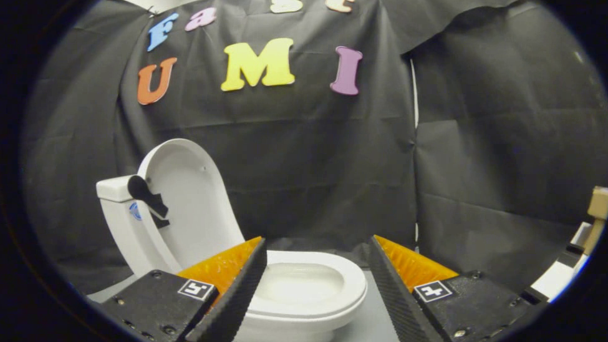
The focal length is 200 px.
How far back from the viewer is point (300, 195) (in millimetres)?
1077

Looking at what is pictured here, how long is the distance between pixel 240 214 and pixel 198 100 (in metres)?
0.77

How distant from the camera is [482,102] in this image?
0.42m

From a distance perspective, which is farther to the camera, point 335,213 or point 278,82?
point 335,213

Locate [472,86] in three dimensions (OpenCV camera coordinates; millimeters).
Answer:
(571, -329, 440)

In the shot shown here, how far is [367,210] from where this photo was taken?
105.1 cm

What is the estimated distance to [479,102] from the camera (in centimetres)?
43.4

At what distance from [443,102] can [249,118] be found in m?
0.90

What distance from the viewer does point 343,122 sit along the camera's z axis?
98.4 centimetres

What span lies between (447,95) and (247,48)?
1.00 meters

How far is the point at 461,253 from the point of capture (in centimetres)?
53.6

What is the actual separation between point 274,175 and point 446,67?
100.4 centimetres

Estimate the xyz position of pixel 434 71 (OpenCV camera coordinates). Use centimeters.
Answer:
(54.2, -47.9, 60.8)

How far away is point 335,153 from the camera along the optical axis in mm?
1023

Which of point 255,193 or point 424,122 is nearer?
point 424,122

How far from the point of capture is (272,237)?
1140mm

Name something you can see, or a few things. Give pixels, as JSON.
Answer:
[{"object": "white tank", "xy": [117, 188]}, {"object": "grey counter", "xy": [366, 339]}, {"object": "small white glossy plastic toilet", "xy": [292, 303]}, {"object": "white oval plastic lid", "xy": [192, 203]}, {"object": "black lever", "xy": [147, 196]}]
